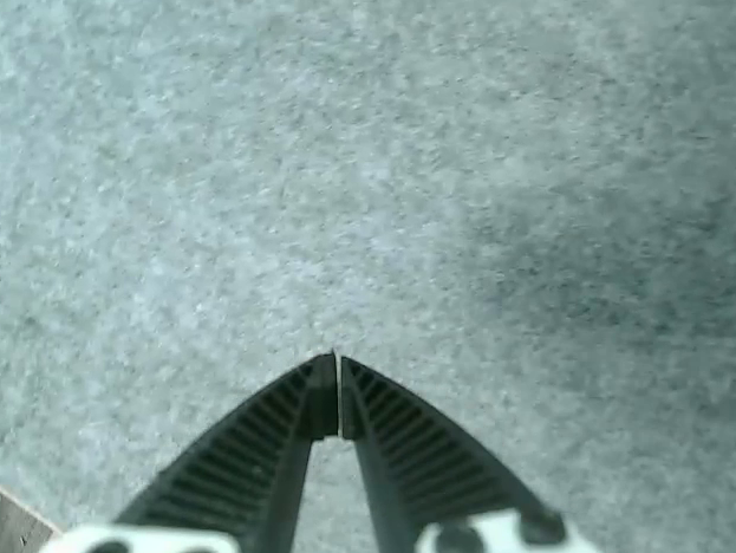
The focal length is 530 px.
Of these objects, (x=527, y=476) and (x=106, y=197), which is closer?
(x=527, y=476)

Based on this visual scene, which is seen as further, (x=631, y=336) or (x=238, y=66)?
(x=238, y=66)

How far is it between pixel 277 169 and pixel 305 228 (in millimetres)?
25

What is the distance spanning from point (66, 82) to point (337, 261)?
138 mm

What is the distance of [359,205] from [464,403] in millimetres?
82

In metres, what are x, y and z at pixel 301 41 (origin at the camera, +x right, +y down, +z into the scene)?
(-0.025, -0.087, 0.199)

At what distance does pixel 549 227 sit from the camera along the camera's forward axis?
0.603 ft

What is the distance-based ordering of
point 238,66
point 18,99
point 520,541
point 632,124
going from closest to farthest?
1. point 520,541
2. point 632,124
3. point 238,66
4. point 18,99

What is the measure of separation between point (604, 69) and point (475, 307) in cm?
9.0

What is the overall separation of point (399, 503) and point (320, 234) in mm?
130

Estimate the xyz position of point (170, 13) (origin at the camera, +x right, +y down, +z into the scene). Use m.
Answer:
(-0.077, -0.103, 0.210)

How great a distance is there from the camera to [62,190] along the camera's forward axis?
8.86 inches

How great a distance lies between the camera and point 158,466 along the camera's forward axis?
22.4cm

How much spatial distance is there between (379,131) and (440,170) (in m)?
0.03

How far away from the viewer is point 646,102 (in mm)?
175

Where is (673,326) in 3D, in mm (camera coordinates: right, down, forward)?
(101, 17, 177)

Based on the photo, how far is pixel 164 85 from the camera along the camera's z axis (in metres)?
0.21

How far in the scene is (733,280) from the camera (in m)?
0.17

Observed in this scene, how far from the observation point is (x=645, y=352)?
180 mm

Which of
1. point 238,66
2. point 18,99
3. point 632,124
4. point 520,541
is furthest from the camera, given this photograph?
point 18,99

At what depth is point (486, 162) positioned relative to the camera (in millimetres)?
187

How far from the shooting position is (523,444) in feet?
0.62

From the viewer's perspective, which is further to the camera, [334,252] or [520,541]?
[334,252]
